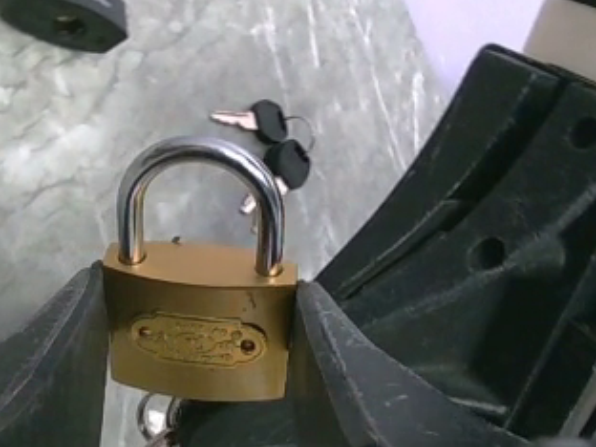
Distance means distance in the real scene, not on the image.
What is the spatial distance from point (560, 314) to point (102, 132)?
6.87 inches

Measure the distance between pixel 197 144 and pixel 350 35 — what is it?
0.366 metres

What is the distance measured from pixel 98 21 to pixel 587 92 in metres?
0.165

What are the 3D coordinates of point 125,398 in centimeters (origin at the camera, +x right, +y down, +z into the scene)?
(-2.0, 2.0, 8.6)

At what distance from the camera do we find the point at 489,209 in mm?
175

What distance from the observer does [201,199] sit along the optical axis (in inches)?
12.44

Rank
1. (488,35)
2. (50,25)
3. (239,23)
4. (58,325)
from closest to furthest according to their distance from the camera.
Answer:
(58,325) → (50,25) → (239,23) → (488,35)

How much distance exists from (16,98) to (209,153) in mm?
132

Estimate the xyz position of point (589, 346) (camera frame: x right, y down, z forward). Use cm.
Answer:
(6.6, 2.8, 17.5)

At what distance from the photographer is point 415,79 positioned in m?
0.567

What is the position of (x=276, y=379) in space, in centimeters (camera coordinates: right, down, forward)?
(-0.3, 1.9, 9.4)

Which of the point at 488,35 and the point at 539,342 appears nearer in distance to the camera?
the point at 539,342

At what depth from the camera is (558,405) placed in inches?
7.05

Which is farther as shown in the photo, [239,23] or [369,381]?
[239,23]

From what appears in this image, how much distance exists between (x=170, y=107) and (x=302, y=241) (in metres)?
0.103

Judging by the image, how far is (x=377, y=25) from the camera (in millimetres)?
530

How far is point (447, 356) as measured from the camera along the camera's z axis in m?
0.185

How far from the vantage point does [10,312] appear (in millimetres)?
224

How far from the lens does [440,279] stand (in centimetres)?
17.2

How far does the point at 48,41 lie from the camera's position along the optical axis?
10.25 inches

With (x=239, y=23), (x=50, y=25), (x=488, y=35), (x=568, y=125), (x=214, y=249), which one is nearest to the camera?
(x=214, y=249)

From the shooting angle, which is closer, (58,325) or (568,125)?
(58,325)

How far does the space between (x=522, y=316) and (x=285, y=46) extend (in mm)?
265
